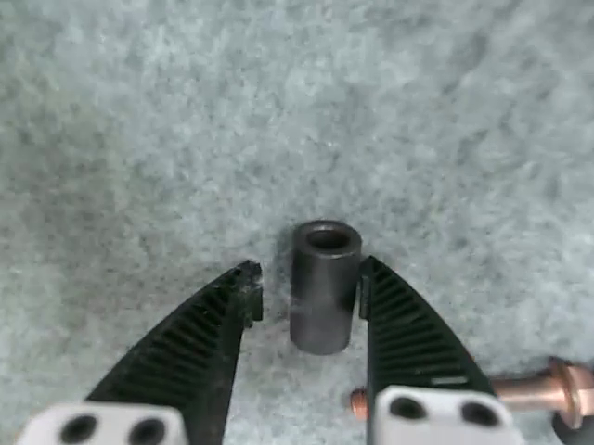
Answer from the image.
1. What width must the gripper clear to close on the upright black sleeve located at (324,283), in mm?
17 mm
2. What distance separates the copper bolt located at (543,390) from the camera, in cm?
12.9 cm
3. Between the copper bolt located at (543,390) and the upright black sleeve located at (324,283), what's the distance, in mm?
82 mm
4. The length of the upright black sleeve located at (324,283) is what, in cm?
3.9 cm
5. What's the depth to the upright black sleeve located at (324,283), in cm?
10.6 cm
